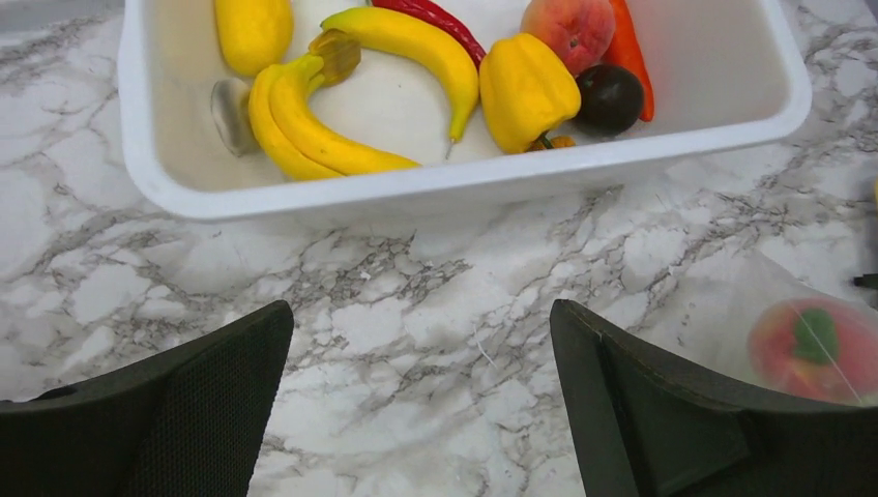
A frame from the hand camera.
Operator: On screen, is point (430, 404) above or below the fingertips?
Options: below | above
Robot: below
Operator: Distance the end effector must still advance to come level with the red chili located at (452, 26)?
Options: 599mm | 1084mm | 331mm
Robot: 331mm
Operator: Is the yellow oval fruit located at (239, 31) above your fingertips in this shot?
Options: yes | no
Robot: yes
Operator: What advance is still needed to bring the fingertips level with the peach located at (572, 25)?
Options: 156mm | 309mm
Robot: 309mm
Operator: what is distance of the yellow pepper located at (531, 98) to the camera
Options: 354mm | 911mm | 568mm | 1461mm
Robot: 354mm
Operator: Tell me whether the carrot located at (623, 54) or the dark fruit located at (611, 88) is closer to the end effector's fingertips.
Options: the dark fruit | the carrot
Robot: the dark fruit
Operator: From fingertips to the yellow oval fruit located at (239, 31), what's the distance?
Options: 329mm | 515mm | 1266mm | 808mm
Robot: 329mm
